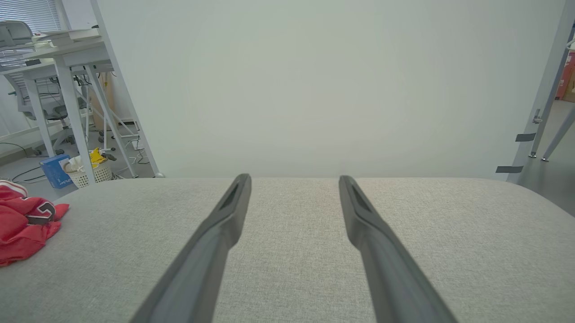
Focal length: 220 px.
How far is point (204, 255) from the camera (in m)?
0.069
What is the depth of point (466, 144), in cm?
57.0
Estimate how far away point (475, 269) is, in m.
0.243
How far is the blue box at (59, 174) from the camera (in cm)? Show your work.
True span ≈ 20.6 cm
Endpoints: (53, 157), (64, 186)
Span in pixels = √((64 − 53)² + (186 − 157)²) = 31 px
Distance from the camera = focal length × true span / span in pixels = 220 × 20.6 / 31 = 146.2 cm
